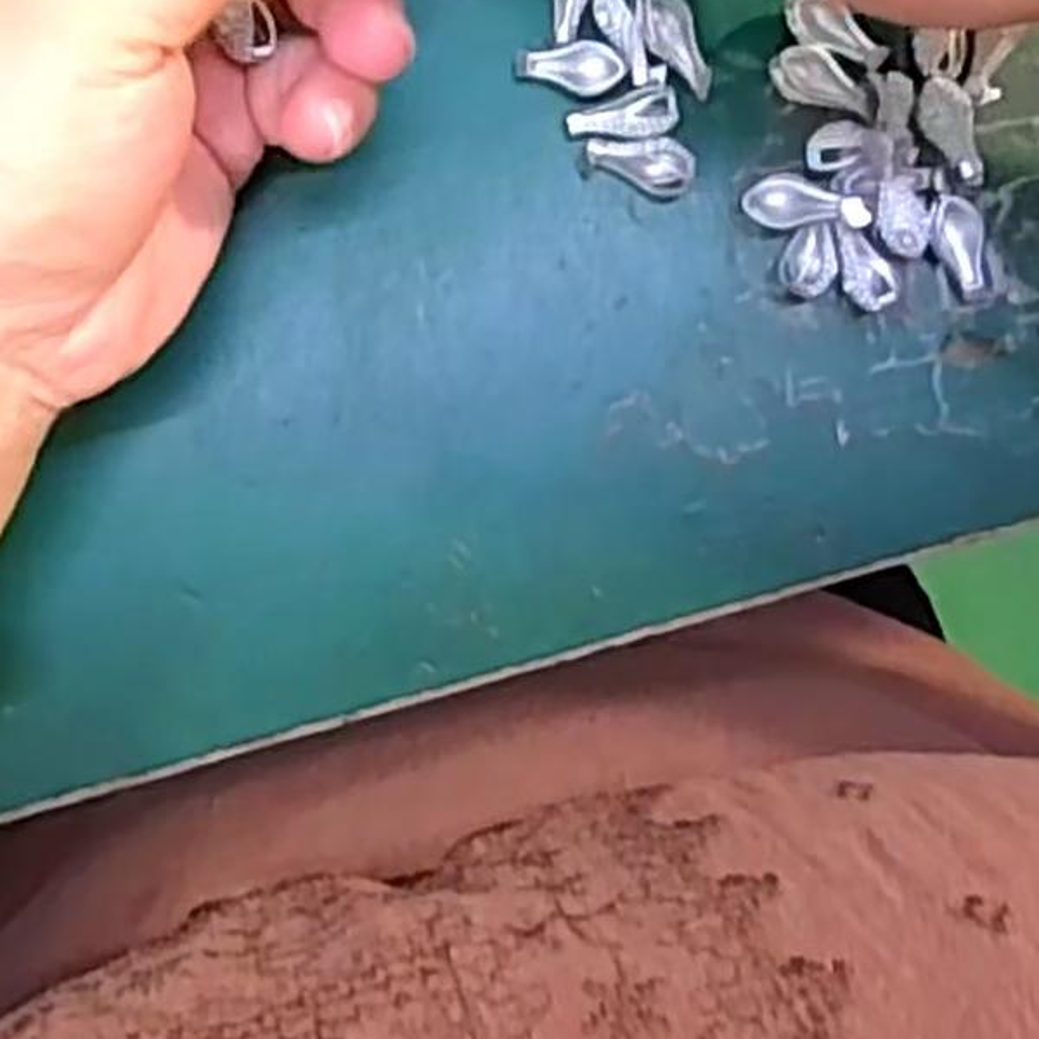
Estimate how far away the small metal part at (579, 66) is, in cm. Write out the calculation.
Opposite edges: (516, 71), (628, 71)
Actual size ≈ 2.2 cm
Size in pixels = 628 − 516 = 112 px
Focal length ≈ 1370 px
Depth = focal length × actual size / size in pixels = 1370 × 2.2 / 112 = 26.9 cm
